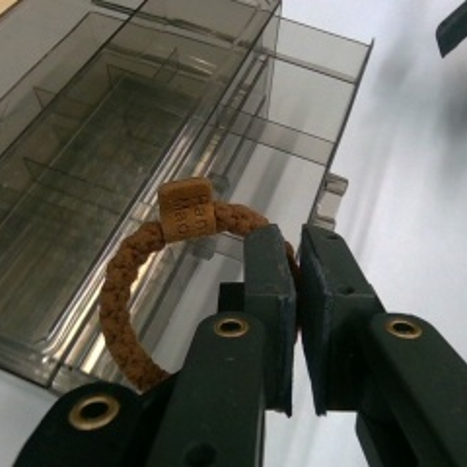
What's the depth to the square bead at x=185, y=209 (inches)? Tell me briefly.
Relative to the camera, the square bead at x=185, y=209 sits at a depth of 4.0 in.
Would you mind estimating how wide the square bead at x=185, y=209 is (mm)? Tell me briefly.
To fit around the square bead at x=185, y=209, the fingers should spread 12 mm.
